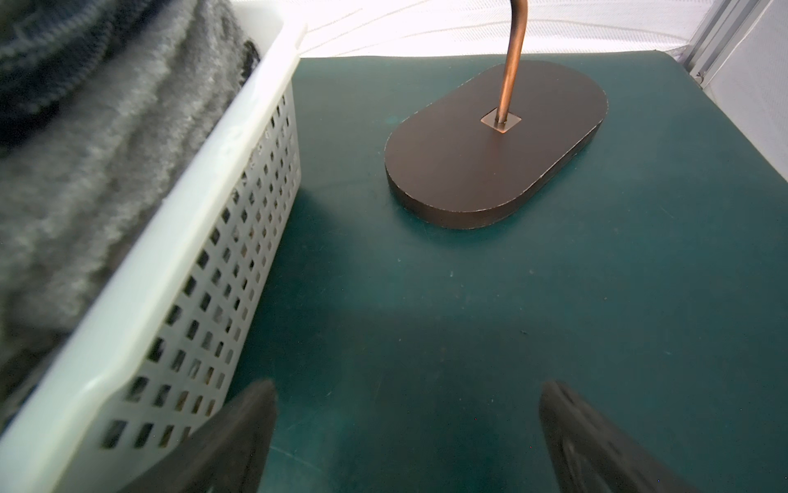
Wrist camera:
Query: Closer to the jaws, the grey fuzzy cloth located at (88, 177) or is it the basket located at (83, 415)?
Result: The basket
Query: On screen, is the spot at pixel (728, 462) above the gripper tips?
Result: No
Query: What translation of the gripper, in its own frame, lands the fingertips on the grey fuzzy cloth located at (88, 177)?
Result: 3.7 inches left, 2.7 inches up, 0.7 inches forward
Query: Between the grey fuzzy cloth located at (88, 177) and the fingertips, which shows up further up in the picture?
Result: The grey fuzzy cloth located at (88, 177)
